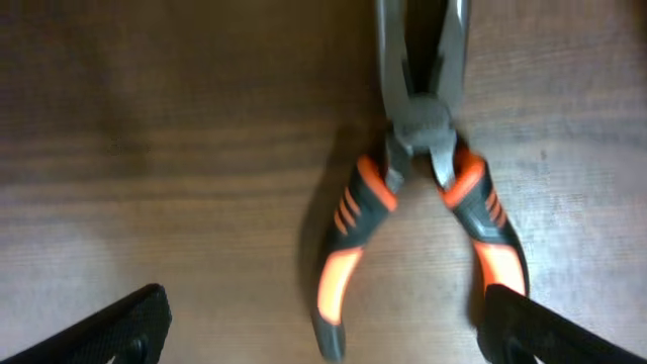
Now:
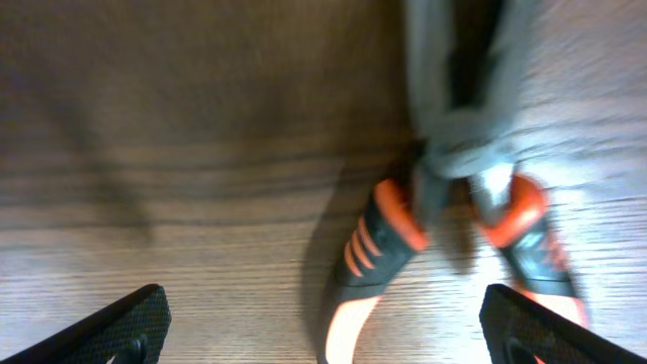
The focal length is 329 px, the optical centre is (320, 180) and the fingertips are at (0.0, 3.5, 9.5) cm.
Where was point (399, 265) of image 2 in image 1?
[377, 223]
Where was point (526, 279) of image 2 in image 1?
[476, 236]
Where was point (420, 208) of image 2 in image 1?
[391, 176]
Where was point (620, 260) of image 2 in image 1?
[546, 222]
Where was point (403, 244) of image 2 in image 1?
[379, 204]
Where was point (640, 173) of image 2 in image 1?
[555, 152]
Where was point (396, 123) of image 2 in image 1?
[370, 111]
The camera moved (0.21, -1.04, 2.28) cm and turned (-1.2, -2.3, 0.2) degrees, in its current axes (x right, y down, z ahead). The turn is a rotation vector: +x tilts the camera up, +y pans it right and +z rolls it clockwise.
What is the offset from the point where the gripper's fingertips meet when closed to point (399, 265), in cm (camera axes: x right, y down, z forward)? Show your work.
In image 1: (377, 223)
Lens distortion: small
Corrected for the turn = (377, 223) rotated by (1.2, 2.3, -0.2) degrees = (391, 216)
Shift in y = 216 - 265 = -49 px
Pixels from centre = 216 - 180 = 36 px
Depth = (focal length * move down - pixels from centre * move ahead) / shift = (329 * (-1.04) - 36 * 2.28) / (-49) = (-342.16 - 82.08) / (-49) = -424.24 / (-49) = 8.7 cm
Right of the camera = (x - centre x) * depth / focal length = (399 - 320) * 8.7 / 329 = 2.1 cm
Down from the camera = (y - centre y) * depth / focal length = (265 - 180) * 8.7 / 329 = 2.2 cm
From the fingertips = (right, down, depth) - fingertips = (2.1, 2.2, 8.7) - (0.0, 3.5, 9.5) = (2.1, -1.3, -0.8) cm
Is that point where the fingertips would close? maybe
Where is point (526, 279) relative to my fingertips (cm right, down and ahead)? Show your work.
In image 1: (476, 236)
Lens distortion: small
Corrected for the turn = (476, 236) rotated by (1.2, 2.3, -0.2) degrees = (492, 229)
Shift in y = 229 - 279 = -50 px
Pixels from centre = 229 - 180 = 49 px
Depth = (focal length * move down - pixels from centre * move ahead) / shift = (329 * (-1.04) - 49 * 2.28) / (-50) = (-342.16 - 111.72) / (-50) = -453.88 / (-50) = 9.1 cm
Right of the camera = (x - centre x) * depth / focal length = (526 - 320) * 9.1 / 329 = 5.7 cm
Down from the camera = (y - centre y) * depth / focal length = (279 - 180) * 9.1 / 329 = 2.7 cm
From the fingertips = (right, down, depth) - fingertips = (5.7, 2.7, 9.1) - (0.0, 3.5, 9.5) = (5.7, -0.8, -0.4) cm
Is that point where the fingertips would close? no
